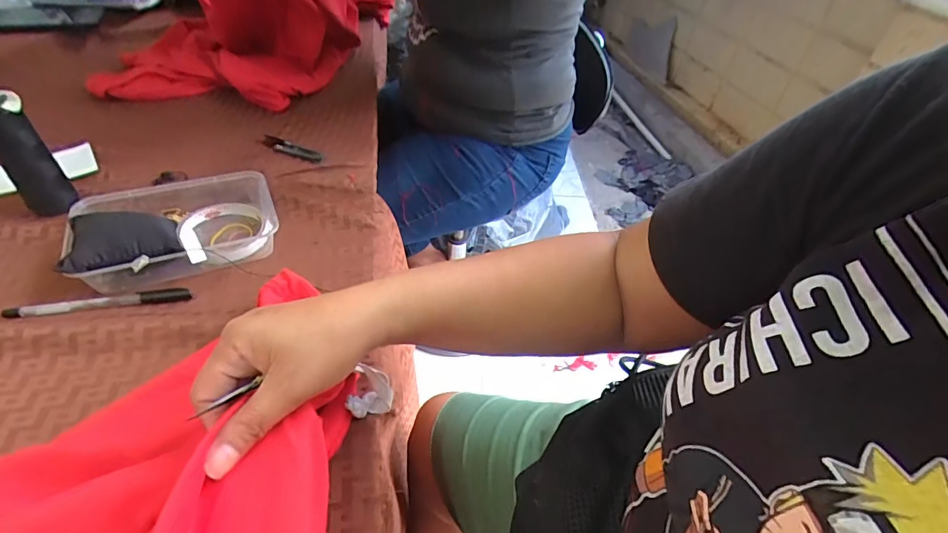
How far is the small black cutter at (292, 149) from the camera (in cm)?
60.7
